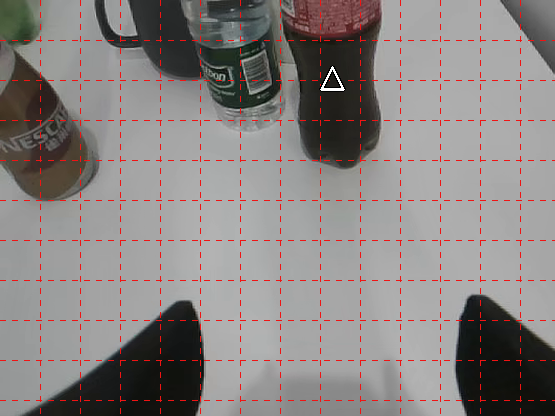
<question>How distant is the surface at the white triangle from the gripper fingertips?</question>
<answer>around 0.215 m</answer>
